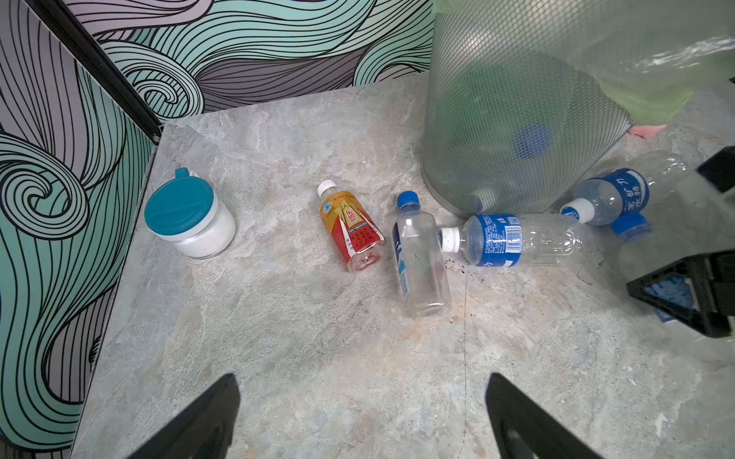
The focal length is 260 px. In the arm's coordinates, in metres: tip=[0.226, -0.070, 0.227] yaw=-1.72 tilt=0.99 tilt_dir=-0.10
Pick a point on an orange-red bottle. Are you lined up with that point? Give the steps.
Orange-red bottle: at (351, 228)
Where the gripper would land if lowered straight down: (374, 393)
Gap right in the image ≈ -0.021 m
Gap up in the image ≈ 0.167 m
Image right, in the arm's axes = (cos(yaw), sin(yaw)) = (cos(-1.72), sin(-1.72)) = (-0.149, -0.989)
Image up, in the arm's axes = (-sin(yaw), cos(yaw)) = (0.989, -0.149)
Move = gap right × image right + gap up × image up = -0.021 × (-0.149, -0.989) + 0.167 × (0.989, -0.149) = (0.168, -0.004) m
New position = tip + move = (0.226, -0.070) + (0.168, -0.004) = (0.394, -0.074) m
Length of the move = √(0.168² + (-0.004)²) = 0.168 m
Lined up (within 0.02 m)? 0.168 ≥ 0.02, so no
